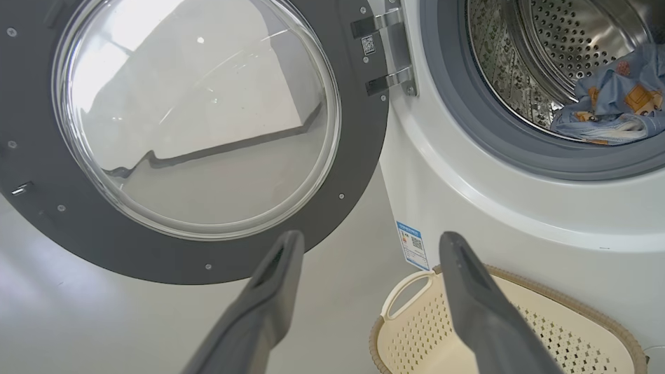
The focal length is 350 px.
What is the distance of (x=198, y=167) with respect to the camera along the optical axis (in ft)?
1.269

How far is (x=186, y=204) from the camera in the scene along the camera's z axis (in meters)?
0.398

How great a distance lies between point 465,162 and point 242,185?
281 mm

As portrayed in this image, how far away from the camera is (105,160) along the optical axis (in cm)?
35.8

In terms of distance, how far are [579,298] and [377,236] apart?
45.3 cm

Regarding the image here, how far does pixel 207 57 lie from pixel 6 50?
0.533ft

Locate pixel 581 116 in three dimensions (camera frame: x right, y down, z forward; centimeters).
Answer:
(32.1, -9.0, 40.7)

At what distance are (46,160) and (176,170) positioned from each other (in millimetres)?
114

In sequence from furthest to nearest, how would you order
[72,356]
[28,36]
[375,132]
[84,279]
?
[84,279]
[72,356]
[375,132]
[28,36]

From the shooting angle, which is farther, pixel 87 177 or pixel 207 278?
pixel 207 278

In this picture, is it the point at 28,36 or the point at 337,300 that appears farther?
the point at 337,300

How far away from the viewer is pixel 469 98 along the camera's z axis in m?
0.399

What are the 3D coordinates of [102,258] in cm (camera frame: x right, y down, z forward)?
(-25.1, 7.8, 39.3)

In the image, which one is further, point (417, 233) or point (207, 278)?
point (417, 233)

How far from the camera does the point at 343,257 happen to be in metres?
0.750

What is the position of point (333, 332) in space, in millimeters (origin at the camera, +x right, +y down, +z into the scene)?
(5, 250, 587)

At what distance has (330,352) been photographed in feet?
1.820

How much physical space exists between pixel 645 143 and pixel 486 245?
9.02 inches

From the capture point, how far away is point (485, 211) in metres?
0.424

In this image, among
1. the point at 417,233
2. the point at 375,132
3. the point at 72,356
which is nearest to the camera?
the point at 375,132

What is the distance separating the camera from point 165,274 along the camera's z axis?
0.423 meters

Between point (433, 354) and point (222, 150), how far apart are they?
0.416 meters

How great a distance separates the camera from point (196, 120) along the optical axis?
0.369m
